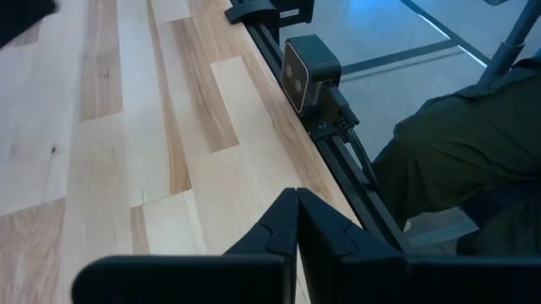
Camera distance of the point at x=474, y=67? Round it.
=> approximately 146 centimeters
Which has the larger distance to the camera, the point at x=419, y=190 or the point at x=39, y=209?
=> the point at x=419, y=190
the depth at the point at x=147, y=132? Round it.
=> approximately 23 centimeters
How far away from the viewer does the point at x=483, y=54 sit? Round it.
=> approximately 154 centimeters
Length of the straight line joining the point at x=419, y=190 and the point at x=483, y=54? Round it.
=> approximately 149 centimeters
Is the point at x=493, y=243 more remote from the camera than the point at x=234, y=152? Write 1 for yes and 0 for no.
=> 1
